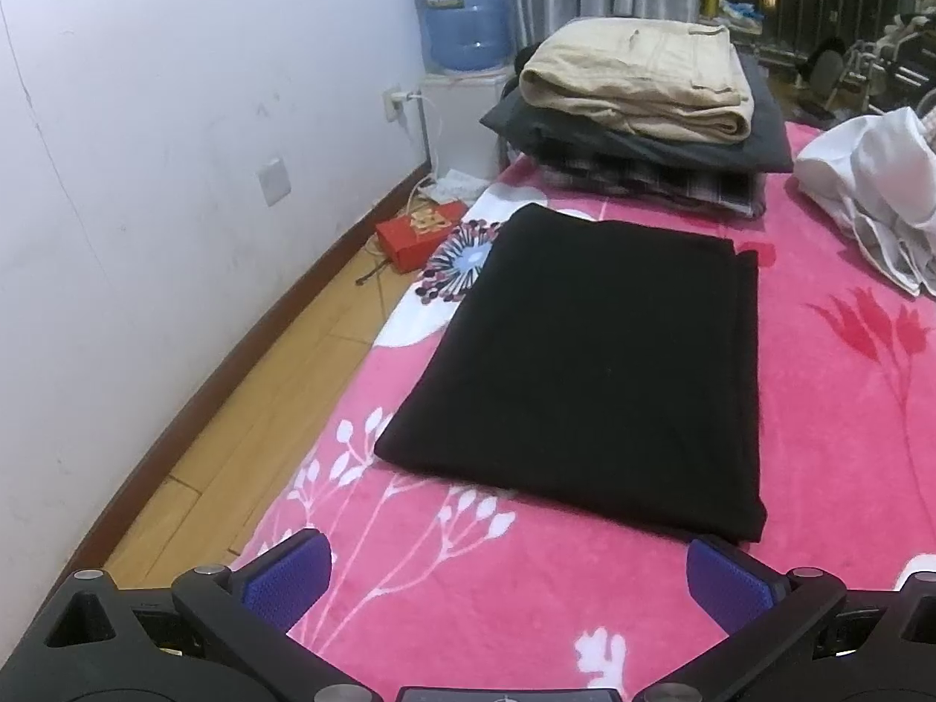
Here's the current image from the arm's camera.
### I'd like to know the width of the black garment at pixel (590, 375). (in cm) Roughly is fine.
22 centimeters

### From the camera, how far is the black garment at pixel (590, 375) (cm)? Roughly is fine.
35 centimeters

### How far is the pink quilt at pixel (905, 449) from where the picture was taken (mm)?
316 millimeters

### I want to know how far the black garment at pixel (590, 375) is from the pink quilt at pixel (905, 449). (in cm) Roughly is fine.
23 centimeters

